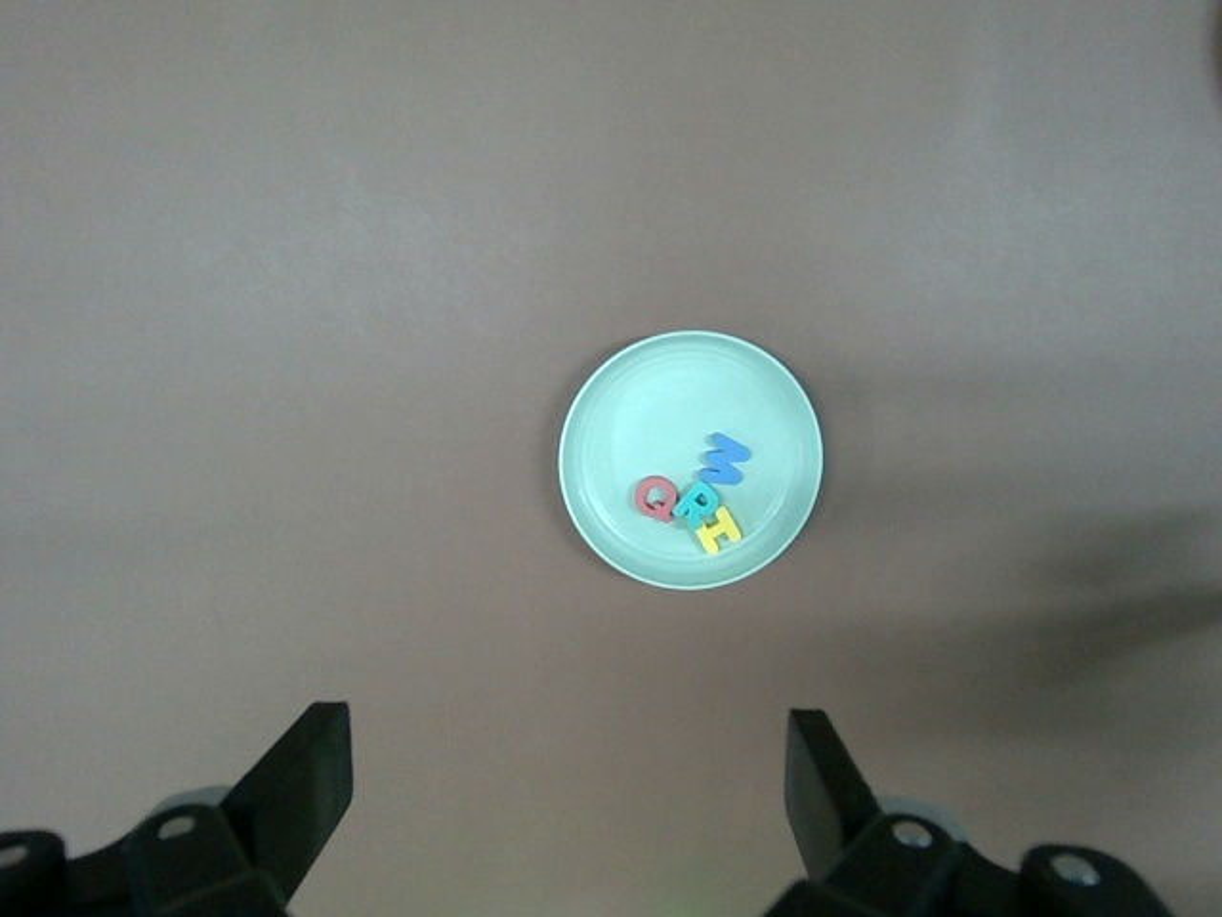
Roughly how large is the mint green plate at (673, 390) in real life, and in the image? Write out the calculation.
Actual span ≈ 20.1 cm
Edges: (597, 553), (783, 367)
Span in pixels = sqrt((783 - 597)^2 + (553 - 367)^2) = 263 px
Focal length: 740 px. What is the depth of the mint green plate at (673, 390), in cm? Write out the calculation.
Distance = focal length * actual span / span in pixels = 740 * 20.1 / 263 = 56.6 cm
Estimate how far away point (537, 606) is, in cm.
60.8
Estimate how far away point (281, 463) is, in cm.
58.0
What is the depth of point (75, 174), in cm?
53.5
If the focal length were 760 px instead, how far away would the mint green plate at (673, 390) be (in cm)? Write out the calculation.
Distance = focal length * actual span / span in pixels = 760 * 20.1 / 263 = 58.1 cm
